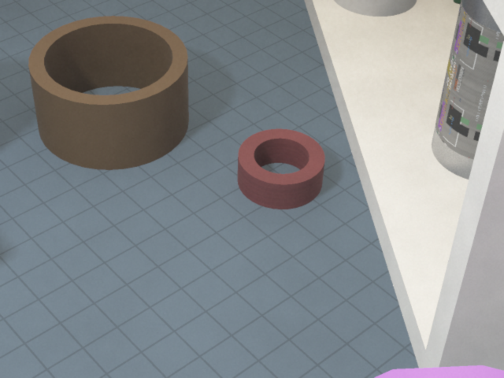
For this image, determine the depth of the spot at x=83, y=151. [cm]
53.8 centimeters
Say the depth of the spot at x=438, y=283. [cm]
46.3 centimeters
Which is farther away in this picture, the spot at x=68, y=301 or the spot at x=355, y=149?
the spot at x=355, y=149
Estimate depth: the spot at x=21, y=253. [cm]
49.3 centimeters
